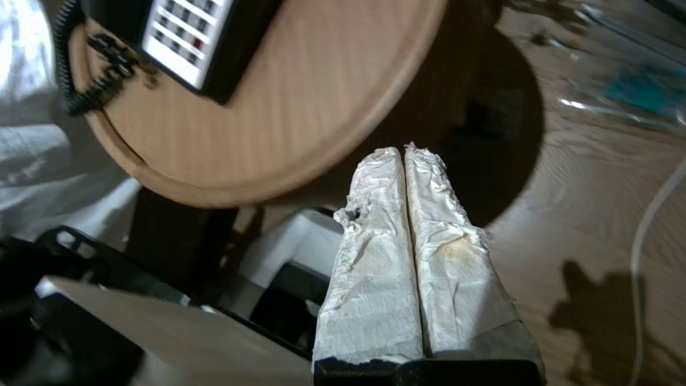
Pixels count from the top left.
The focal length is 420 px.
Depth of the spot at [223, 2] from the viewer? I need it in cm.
31.3 cm
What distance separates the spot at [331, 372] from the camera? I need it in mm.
68 mm
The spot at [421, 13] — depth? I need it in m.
0.284 m
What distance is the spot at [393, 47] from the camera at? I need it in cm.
29.5 cm
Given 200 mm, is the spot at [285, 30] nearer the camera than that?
no
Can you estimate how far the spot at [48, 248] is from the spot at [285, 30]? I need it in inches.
18.7 in
